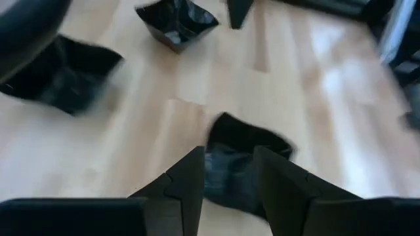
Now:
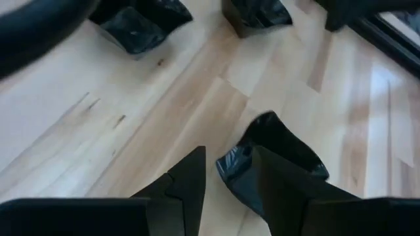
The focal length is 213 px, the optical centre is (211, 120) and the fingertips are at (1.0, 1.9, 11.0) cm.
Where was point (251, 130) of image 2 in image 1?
[213, 134]
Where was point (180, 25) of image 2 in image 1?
[115, 67]
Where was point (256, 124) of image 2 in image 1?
[217, 127]
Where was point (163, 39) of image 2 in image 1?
[101, 85]
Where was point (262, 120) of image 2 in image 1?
[220, 122]
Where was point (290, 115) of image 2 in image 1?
[248, 104]
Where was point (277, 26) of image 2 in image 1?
[205, 30]
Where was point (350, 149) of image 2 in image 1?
[314, 112]
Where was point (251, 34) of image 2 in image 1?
[186, 46]
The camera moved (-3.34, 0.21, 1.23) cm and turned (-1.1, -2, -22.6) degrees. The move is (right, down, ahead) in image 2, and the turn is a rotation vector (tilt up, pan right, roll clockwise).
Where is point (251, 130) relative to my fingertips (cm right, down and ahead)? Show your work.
Same point in image 1: (213, 134)
Lens distortion: small
Without the rotation = (213, 134) rotated by (1.1, 2, 22.6) degrees = (216, 131)
Parallax in x = 216 − 251 = -35 px
Pixels from centre = 216 − 211 = 5 px
Depth = (focal length × move right − pixels from centre × move ahead) / parallax = (213 × (-3.34) − 5 × 1.23) / (-35) = (-711.42 − 6.15) / (-35) = -717.57 / (-35) = 20.5 cm
Right of the camera = (x − centre x) × depth / focal length = (251 − 211) × 20.5 / 213 = 3.8 cm
Down from the camera = (y − centre y) × depth / focal length = (130 − 120) × 20.5 / 213 = 1.0 cm
From the fingertips = (right, down, depth) − fingertips = (3.8, 1.0, 20.5) − (1.0, 1.9, 11.0) = (2.8, -0.9, 9.5) cm
Between the fingers? no
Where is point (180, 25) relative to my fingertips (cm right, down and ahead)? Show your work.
Same point in image 1: (115, 67)
Lens distortion: small
Without the rotation = (115, 67) rotated by (1.1, 2, 22.6) degrees = (151, 32)
Parallax in x = 151 − 180 = -29 px
Pixels from centre = 151 − 211 = -60 px
Depth = (focal length × move right − pixels from centre × move ahead) / parallax = (213 × (-3.34) − (-60) × 1.23) / (-29) = (-711.42 − (-73.8)) / (-29) = -637.62 / (-29) = 22.0 cm
Right of the camera = (x − centre x) × depth / focal length = (180 − 211) × 22.0 / 213 = -3.2 cm
Down from the camera = (y − centre y) × depth / focal length = (25 − 120) × 22.0 / 213 = -9.8 cm
From the fingertips = (right, down, depth) − fingertips = (-3.2, -9.8, 22.0) − (1.0, 1.9, 11.0) = (-4.2, -11.7, 11.0) cm
Between the fingers? no
